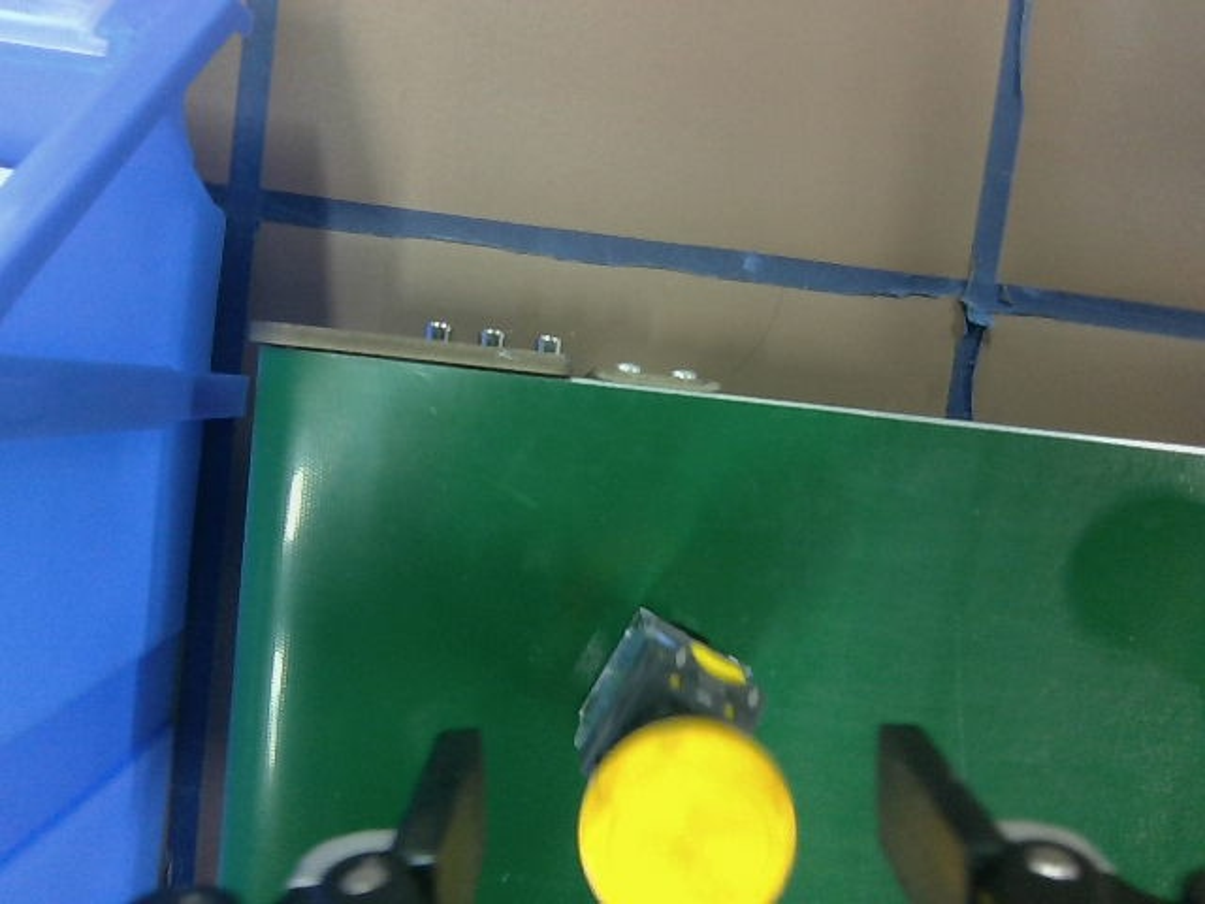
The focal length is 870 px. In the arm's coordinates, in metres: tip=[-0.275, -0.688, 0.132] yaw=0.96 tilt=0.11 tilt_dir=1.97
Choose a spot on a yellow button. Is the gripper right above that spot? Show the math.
Yellow button: pixel (688, 810)
Spot straight below the gripper: (667, 745)
Offset right in the picture ≈ 0.004 m
Offset up in the picture ≈ -0.011 m
Picture right, in the arm's axes = (cos(yaw), sin(yaw)) = (cos(0.96), sin(0.96)) = (0.574, 0.819)
Picture up, in the arm's axes = (-sin(yaw), cos(yaw)) = (-0.819, 0.574)
Move = offset right * picture right + offset up * picture up = 0.004 * (0.574, 0.819) + (-0.011) * (-0.819, 0.574) = (0.011, -0.003) m
Goal = tip + move = (-0.275, -0.688) + (0.011, -0.003) = (-0.264, -0.691) m
Length of the move = sqrt(0.011^2 + (-0.003)^2) = 0.011 m
Lined up (within 0.02 m)? 0.011 < 0.02, so yes
